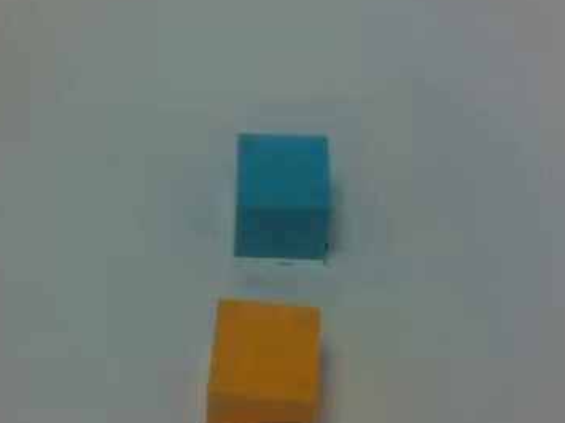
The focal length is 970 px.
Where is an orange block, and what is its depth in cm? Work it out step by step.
Pixel: (266, 350)
Endpoints: (212, 364), (318, 372)
Span in pixels = √((318 - 212)² + (372 - 364)²) = 106 px
True span ≈ 3.9 cm
Distance = focal length · true span / span in pixels = 970 · 3.9 / 106 = 35.7 cm
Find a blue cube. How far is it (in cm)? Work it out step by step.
Pixel: (284, 186)
Endpoints: (281, 256), (286, 136)
Span in pixels = √((286 - 281)² + (256 - 136)²) = 120 px
True span ≈ 5.3 cm
Distance = focal length · true span / span in pixels = 970 · 5.3 / 120 = 42.8 cm
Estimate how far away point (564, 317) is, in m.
0.420
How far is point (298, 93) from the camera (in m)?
0.497
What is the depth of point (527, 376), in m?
0.401
